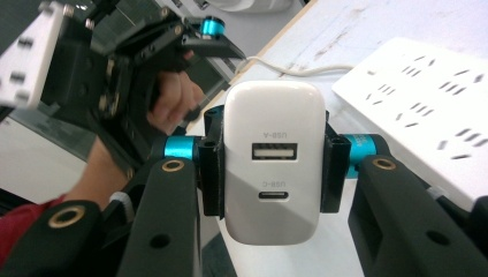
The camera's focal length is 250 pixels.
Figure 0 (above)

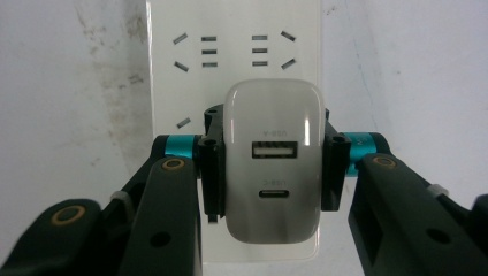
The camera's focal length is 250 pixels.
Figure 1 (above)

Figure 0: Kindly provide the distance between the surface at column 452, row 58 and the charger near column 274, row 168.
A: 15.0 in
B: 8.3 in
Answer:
B: 8.3 in
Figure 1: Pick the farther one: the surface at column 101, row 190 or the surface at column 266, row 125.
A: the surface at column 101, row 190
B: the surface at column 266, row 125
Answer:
A: the surface at column 101, row 190
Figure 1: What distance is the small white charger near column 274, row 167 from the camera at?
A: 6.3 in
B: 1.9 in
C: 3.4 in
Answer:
C: 3.4 in
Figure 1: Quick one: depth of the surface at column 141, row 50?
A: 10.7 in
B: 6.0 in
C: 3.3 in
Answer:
B: 6.0 in
